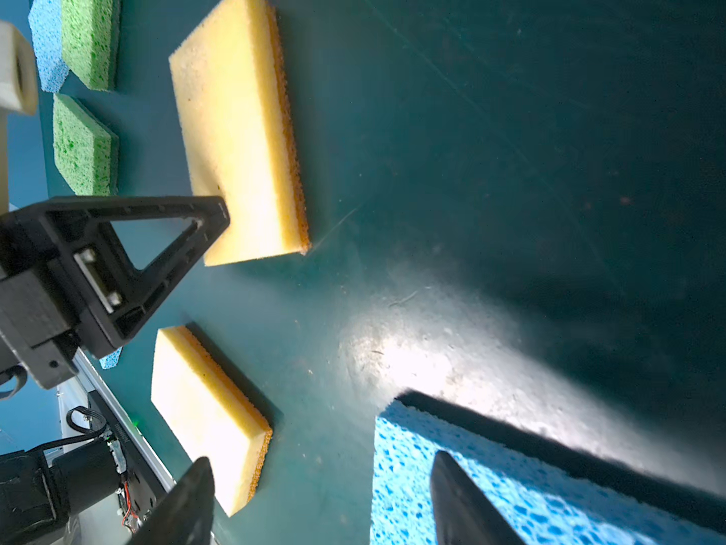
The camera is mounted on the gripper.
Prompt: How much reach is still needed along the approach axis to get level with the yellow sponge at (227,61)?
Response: approximately 128 millimeters

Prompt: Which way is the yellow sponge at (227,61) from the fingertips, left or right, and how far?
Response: 40 millimeters to the left

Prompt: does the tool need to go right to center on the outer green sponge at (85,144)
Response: no

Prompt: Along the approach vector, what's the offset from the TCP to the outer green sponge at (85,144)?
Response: approximately 259 millimeters

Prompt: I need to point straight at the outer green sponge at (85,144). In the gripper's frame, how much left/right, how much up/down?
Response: 199 millimeters to the left, then 52 millimeters up

